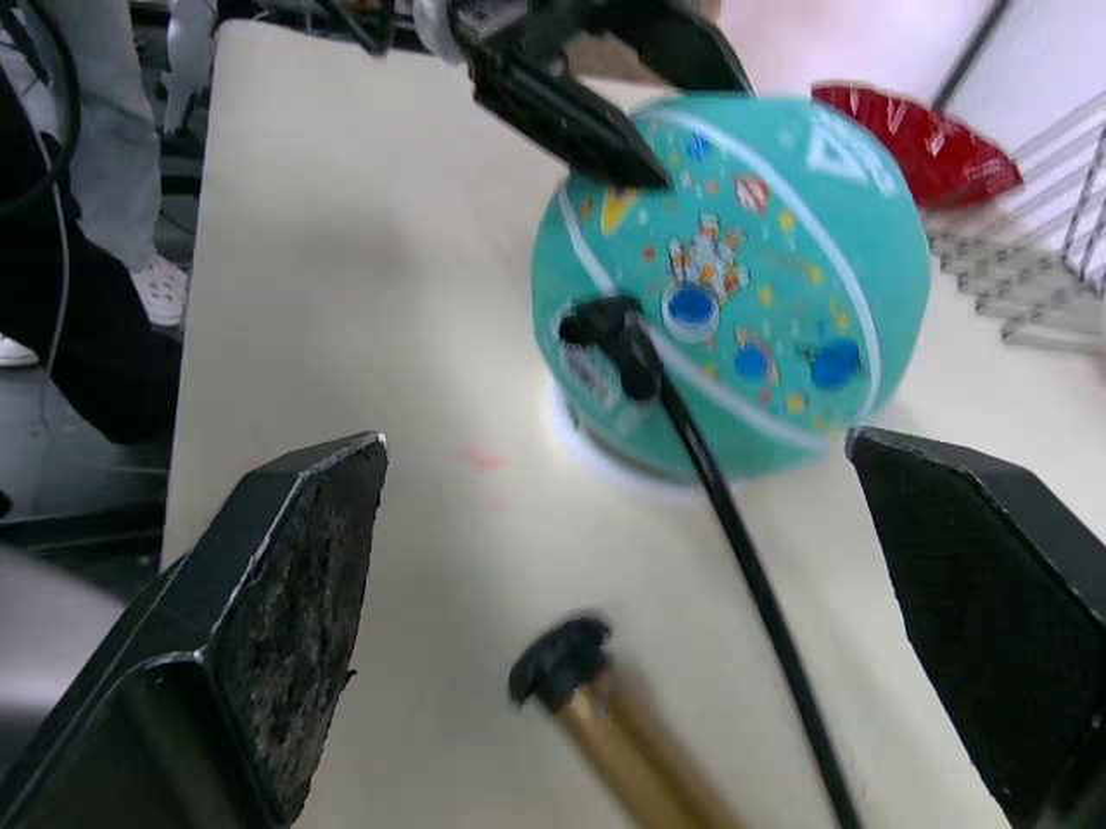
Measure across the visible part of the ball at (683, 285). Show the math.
True span: about 15.4 cm
Edges: (533, 285), (928, 285)
Apparent span = 928 - 533 = 395 px
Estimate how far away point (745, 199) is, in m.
0.232
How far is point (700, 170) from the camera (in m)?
0.235
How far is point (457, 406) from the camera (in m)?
0.346
